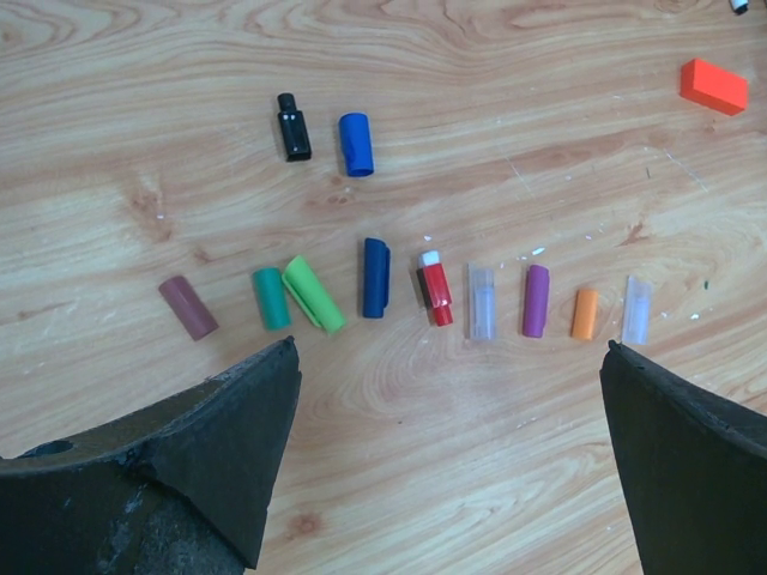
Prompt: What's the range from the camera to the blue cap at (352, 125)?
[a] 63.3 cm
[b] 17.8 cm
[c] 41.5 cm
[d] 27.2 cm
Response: d

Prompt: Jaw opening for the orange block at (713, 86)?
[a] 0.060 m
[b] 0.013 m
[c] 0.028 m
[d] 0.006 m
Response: c

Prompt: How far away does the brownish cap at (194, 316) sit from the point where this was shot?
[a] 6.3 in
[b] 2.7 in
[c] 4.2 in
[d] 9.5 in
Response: d

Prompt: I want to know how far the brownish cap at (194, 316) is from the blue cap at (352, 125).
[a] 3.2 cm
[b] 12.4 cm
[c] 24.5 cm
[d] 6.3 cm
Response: b

